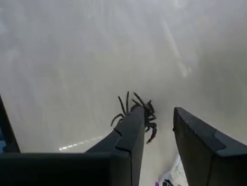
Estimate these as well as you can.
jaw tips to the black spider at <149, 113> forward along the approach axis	0.018m
